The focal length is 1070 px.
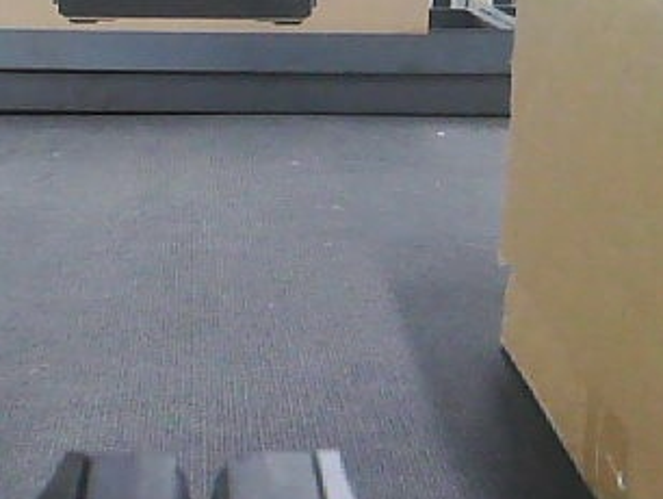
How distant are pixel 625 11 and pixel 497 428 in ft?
0.62

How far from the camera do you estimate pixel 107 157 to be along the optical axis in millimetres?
861

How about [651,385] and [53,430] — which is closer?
[651,385]

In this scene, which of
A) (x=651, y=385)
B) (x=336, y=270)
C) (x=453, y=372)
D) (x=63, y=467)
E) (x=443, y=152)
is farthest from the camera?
(x=443, y=152)

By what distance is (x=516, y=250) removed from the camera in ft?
1.70

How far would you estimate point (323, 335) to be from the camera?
1.823 ft

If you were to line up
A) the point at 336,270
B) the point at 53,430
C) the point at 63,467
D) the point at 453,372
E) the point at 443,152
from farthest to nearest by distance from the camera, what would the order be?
the point at 443,152 → the point at 336,270 → the point at 453,372 → the point at 53,430 → the point at 63,467

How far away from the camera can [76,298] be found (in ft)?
1.92

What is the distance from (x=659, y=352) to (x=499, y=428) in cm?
13.1

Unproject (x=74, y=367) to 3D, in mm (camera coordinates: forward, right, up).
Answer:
(503, -123, -58)

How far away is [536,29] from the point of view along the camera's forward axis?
468 millimetres

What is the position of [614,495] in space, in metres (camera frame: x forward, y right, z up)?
(0.407, 0.101, -0.089)

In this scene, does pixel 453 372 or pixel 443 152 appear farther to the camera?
pixel 443 152

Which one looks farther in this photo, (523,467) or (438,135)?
(438,135)

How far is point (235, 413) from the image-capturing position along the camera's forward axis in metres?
0.47

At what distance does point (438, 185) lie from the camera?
32.13 inches

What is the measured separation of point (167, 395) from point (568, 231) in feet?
0.62

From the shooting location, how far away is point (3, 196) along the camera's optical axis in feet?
2.47

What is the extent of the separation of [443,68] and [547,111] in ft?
1.89

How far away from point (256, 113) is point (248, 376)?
542 mm

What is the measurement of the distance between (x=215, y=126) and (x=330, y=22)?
15.6cm

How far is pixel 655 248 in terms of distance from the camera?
35.2 centimetres

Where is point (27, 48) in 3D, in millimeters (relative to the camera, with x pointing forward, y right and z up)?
(950, -281, 186)
